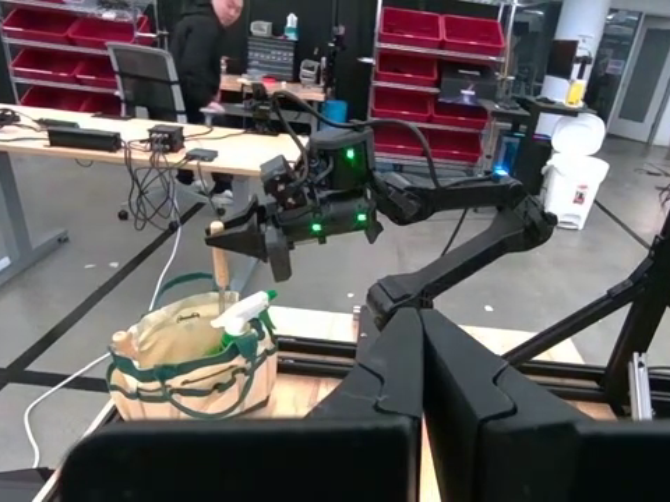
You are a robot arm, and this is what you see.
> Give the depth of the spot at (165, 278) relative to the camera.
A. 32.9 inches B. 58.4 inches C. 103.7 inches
C
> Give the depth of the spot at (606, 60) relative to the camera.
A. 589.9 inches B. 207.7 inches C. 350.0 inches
B
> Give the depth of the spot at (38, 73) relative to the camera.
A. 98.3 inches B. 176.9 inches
B
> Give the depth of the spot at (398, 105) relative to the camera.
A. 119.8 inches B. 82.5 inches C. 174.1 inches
C
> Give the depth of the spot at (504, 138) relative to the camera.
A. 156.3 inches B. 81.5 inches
A
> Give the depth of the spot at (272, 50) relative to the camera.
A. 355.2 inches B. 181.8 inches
B
